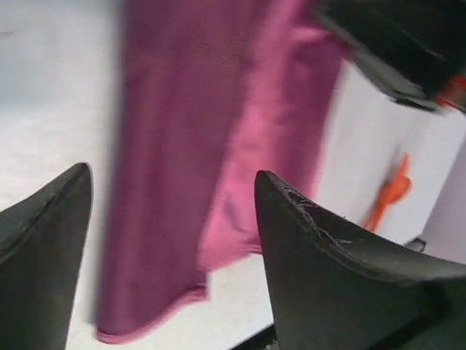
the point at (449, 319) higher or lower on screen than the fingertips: Lower.
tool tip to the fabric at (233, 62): 96 millimetres.
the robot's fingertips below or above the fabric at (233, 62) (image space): Below.
